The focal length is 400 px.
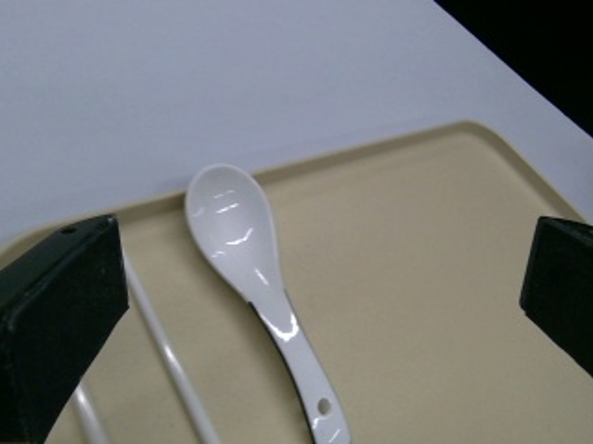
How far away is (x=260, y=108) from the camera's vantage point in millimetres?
273

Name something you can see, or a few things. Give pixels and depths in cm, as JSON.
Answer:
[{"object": "spoon", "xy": [251, 258], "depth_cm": 18.7}]

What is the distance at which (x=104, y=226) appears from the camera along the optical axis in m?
0.084

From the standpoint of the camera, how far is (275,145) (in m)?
0.256

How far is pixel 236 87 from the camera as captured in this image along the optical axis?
0.904ft

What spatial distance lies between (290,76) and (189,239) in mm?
175

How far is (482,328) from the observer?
23.2 cm

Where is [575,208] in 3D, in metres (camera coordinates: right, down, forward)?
(0.223, -0.011, 0.329)

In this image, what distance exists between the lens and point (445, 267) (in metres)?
0.249

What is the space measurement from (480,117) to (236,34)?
24.2 cm

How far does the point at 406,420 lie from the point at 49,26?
29.8 centimetres

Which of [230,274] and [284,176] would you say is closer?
[230,274]

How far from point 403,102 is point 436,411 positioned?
0.254 m

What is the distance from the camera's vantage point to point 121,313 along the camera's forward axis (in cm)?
8.9

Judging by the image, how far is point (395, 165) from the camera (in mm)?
288

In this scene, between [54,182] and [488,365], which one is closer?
[54,182]

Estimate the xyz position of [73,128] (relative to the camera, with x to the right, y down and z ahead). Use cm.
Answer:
(-11.6, -4.9, 20.4)

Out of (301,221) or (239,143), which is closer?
(301,221)
